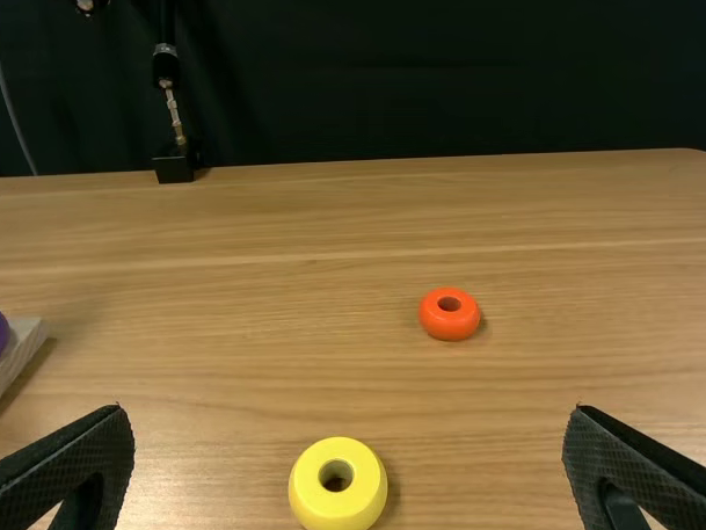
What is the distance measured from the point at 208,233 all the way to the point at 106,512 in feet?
1.312

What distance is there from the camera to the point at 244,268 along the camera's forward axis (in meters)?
0.410

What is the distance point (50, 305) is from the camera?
37.4 cm

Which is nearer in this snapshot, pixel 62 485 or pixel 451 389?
pixel 62 485

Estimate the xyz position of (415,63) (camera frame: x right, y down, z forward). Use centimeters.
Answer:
(9.0, -29.1, 64.9)

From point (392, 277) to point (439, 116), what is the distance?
0.394m

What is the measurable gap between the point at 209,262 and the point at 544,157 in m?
0.450

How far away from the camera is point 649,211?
1.534 feet

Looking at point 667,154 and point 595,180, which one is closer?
point 595,180

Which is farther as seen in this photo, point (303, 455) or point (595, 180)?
point (595, 180)

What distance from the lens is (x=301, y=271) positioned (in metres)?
0.401

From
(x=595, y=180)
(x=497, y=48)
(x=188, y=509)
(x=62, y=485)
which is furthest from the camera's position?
(x=497, y=48)

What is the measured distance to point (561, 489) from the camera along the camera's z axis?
23.2cm

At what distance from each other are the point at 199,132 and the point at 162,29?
0.170m

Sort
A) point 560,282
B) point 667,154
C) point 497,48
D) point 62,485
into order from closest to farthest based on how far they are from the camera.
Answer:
point 62,485 < point 560,282 < point 667,154 < point 497,48

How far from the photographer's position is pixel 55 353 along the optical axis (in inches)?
12.89

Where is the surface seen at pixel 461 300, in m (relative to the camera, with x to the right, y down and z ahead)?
(0.079, 0.026, 0.327)

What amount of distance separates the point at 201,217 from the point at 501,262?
0.317 meters

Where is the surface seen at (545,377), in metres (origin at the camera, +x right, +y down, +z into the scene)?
(0.125, 0.073, 0.293)

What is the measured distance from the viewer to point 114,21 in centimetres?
62.2

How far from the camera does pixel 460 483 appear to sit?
0.237 m

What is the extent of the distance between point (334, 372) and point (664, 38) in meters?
0.672

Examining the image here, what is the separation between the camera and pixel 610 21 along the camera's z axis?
615 millimetres
